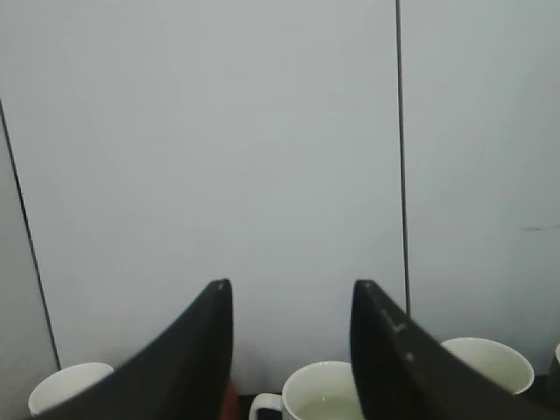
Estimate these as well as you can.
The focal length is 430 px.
Operator: How far should the fingers shift up or down, in the wrist frame, to be in line with the white cup seen at <319, 398>?
Robot: 23.5 cm down.
Operator: To center the gripper on the white cup seen at <319, 398>, go left or right?
Robot: Right.
Operator: Would moving the gripper 39 cm in its pointing direction leave it still before the white cup seen at <319, 398>? (Y/N)
Robot: N.
